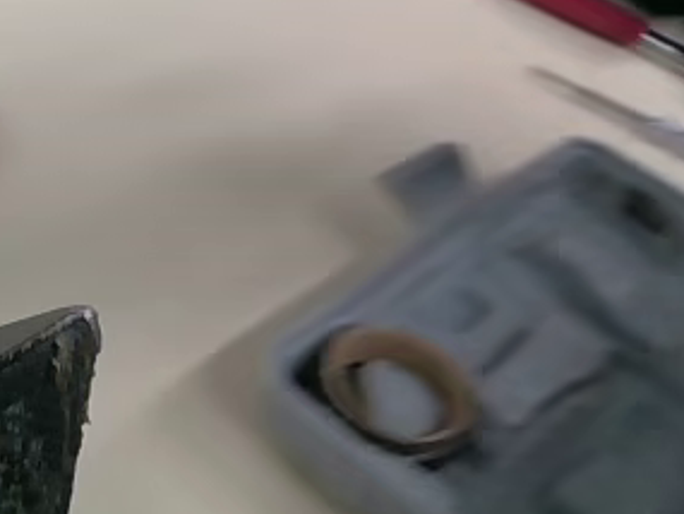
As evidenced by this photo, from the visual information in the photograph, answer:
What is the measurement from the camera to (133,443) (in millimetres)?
211

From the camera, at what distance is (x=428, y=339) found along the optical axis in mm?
246

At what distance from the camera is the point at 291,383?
22.0 centimetres

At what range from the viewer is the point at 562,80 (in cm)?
43.2

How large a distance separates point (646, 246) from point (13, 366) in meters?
0.272

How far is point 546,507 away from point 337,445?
0.050 meters

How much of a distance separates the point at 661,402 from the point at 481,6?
27.2cm

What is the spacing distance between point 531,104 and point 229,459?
0.801ft

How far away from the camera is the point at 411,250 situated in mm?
271

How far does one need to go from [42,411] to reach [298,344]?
14.4cm

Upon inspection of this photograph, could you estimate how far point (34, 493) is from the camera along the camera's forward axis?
82 millimetres

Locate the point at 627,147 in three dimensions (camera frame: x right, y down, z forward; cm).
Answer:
(12.1, -4.6, 39.9)

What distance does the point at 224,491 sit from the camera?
20.8cm

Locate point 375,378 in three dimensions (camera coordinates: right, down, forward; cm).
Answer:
(0.8, 2.9, 22.9)

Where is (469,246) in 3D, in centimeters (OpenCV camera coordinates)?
(3.8, -0.3, 28.6)

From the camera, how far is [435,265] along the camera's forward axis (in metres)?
0.273

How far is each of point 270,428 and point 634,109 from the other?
27.3 cm

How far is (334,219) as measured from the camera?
29.9 cm
